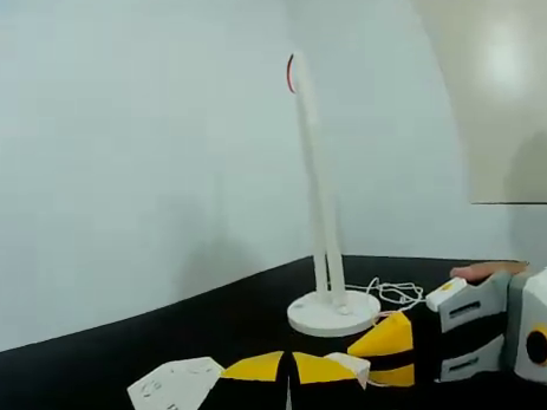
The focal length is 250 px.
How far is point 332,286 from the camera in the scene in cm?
34.8

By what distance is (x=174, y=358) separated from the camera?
0.261 m

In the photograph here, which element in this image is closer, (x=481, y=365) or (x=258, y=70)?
(x=481, y=365)

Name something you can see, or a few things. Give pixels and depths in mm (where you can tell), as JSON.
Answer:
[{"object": "white power strip", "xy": [170, 388], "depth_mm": 160}, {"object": "pale board", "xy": [525, 90]}, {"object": "white desk lamp", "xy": [314, 183], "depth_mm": 378}, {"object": "black table", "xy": [83, 396]}, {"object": "plug", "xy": [349, 365]}]

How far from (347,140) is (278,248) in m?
0.403

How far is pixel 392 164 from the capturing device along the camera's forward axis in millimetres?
650

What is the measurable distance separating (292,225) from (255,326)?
0.469 metres

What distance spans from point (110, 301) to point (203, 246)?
0.839 ft

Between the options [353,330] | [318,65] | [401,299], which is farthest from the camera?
[318,65]

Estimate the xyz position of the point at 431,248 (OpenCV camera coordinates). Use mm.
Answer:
(438, 109, 582)

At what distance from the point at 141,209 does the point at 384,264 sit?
613 mm

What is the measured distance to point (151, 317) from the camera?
40.5cm

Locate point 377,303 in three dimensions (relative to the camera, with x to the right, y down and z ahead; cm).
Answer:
(16.3, 15.1, 34.4)

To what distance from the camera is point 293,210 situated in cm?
80.1

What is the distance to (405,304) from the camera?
0.338 m

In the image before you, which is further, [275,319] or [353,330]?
[275,319]

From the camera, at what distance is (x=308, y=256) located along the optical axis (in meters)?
0.821

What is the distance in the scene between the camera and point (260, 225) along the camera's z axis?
699 mm
